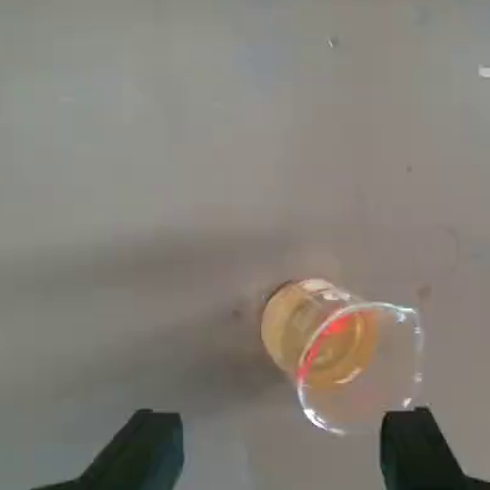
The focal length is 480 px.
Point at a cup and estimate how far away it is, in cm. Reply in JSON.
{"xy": [350, 351], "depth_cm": 32.4}
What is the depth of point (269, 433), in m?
0.36
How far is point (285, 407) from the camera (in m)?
0.36
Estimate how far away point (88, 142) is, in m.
0.28
